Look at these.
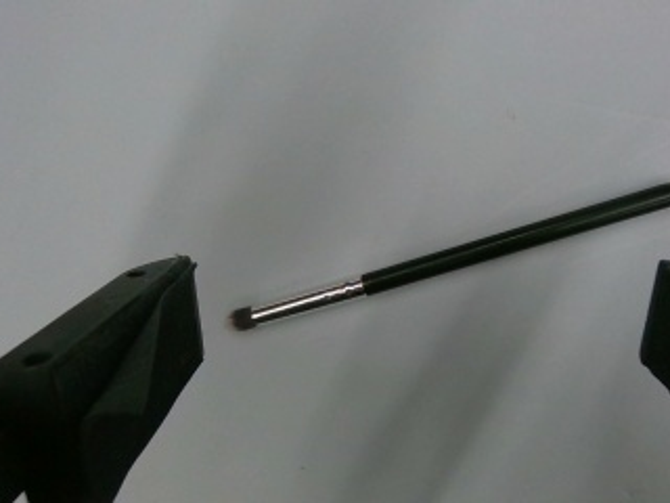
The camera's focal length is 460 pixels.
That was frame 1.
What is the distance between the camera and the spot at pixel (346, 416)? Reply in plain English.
Looks like 6.3 in.

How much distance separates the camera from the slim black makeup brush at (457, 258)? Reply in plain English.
The slim black makeup brush at (457, 258) sits about 5.7 in away.

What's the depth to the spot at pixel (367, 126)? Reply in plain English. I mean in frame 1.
Maybe 6.0 in.

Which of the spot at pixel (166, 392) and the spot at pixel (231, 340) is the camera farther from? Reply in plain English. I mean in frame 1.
That's the spot at pixel (231, 340).

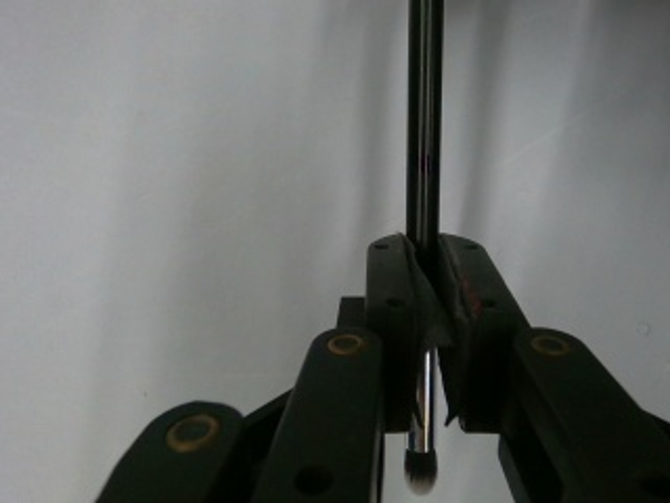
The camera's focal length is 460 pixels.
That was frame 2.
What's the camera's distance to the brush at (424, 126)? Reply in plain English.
I'd say 3.6 in.

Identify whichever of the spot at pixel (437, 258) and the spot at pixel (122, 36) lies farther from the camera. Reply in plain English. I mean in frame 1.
Farther: the spot at pixel (122, 36)

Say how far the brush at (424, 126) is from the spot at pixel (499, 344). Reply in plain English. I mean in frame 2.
They're about 1.8 in apart.

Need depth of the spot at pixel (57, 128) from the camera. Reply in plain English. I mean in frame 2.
About 6.1 in from the camera.

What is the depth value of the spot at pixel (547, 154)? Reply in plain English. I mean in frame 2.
I'd estimate 5.1 in.

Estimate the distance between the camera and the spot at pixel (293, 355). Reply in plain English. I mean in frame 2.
It's about 6.0 in away.

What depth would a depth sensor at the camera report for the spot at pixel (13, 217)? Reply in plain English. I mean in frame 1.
That's 7.4 in.

